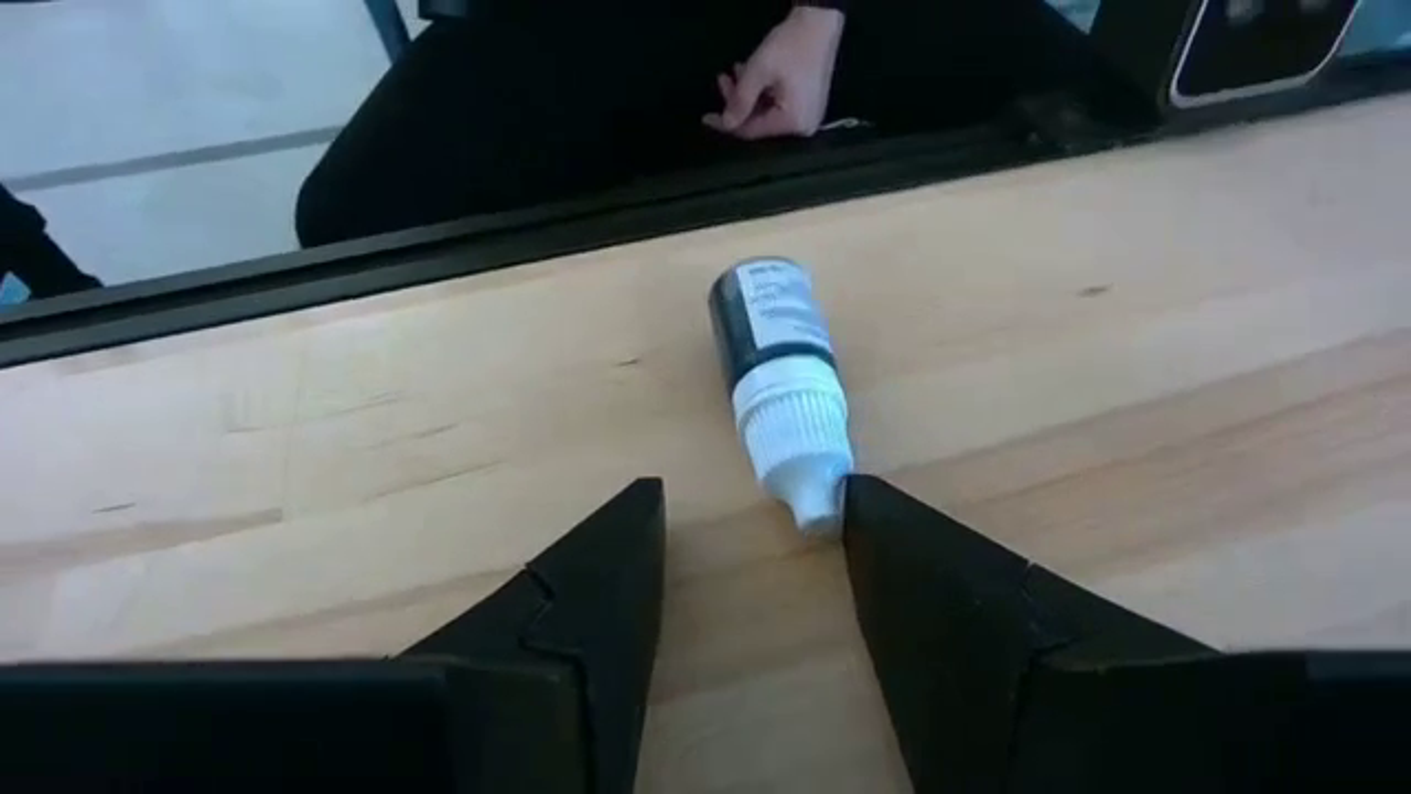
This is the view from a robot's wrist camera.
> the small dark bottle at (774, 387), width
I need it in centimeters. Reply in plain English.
1.8 cm wide.
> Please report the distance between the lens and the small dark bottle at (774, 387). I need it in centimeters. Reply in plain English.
Depth: 11.0 cm.
